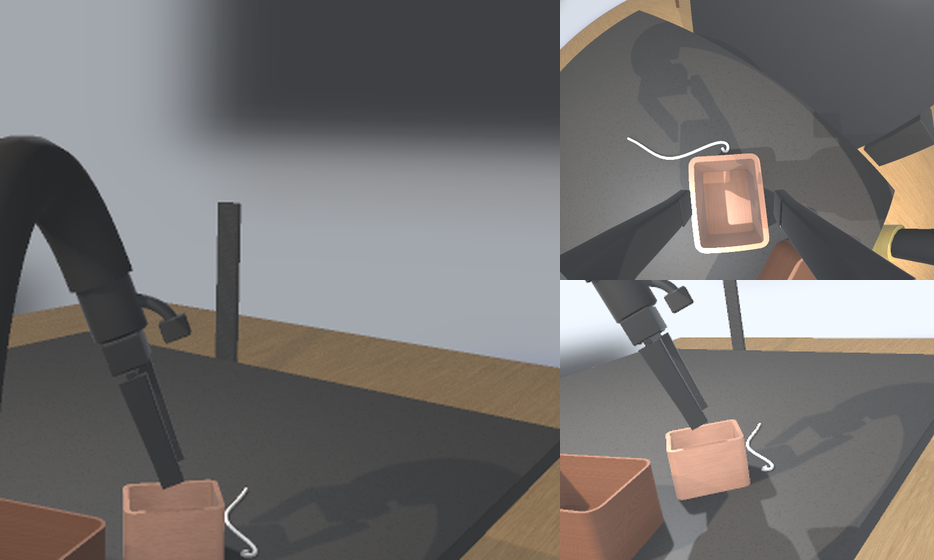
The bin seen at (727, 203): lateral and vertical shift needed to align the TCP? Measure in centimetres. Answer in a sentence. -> Move the gripper 1.2 cm left and 3.8 cm down.
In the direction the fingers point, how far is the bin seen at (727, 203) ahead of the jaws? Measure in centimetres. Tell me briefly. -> Approx. 9.1 cm.
